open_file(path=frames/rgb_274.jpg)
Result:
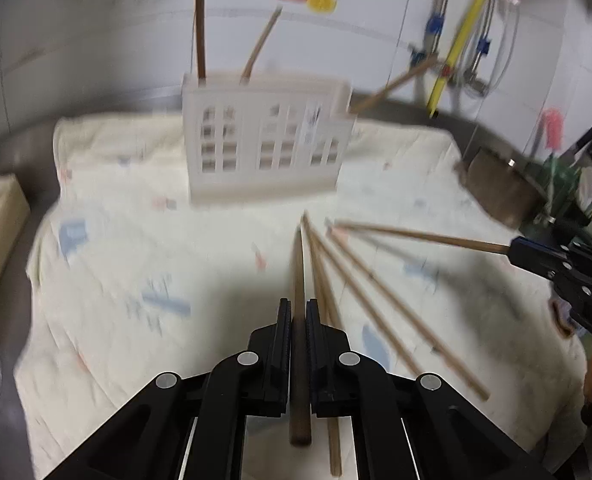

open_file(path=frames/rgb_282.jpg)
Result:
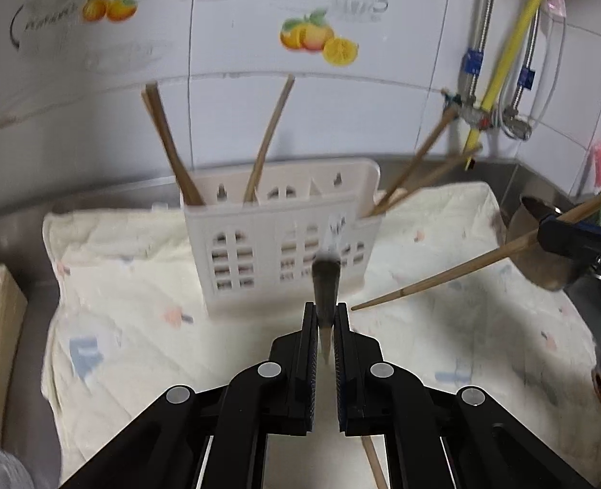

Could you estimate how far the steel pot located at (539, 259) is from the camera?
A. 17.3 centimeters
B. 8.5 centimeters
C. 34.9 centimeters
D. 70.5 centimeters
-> C
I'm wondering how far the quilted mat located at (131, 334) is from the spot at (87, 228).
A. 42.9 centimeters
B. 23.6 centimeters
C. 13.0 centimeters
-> C
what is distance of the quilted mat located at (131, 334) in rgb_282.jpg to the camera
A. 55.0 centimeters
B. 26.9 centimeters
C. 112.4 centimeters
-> B
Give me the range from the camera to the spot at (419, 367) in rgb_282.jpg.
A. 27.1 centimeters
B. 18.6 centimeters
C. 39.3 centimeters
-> A
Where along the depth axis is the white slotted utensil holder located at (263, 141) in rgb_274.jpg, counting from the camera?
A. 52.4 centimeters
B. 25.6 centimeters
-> B
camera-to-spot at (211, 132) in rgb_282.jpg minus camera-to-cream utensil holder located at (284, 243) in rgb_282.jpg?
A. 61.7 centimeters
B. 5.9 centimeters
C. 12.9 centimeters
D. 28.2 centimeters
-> B
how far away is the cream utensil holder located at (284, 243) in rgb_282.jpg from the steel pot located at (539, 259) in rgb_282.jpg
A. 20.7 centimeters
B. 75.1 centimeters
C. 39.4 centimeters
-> C
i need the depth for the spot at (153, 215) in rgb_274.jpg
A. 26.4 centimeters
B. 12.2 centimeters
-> A
